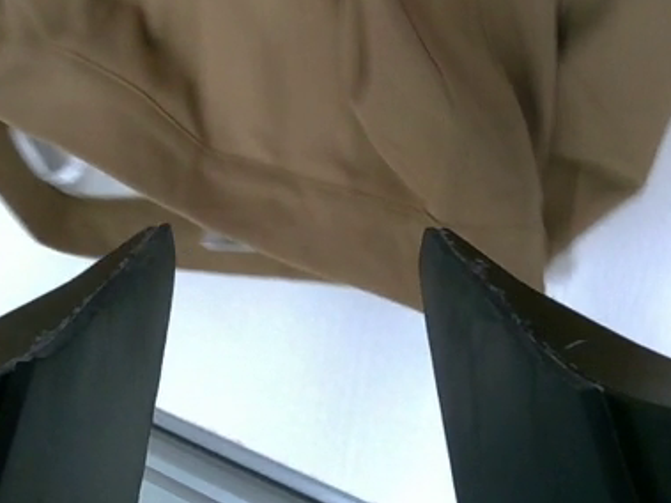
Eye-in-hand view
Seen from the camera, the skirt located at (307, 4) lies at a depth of 30 cm.
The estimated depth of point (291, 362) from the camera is 39 cm.
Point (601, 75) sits 28 cm from the camera.
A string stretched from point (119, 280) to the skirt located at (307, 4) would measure 23 cm.
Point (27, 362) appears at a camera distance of 8 cm.
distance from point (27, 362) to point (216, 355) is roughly 33 cm
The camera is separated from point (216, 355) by 40 cm.
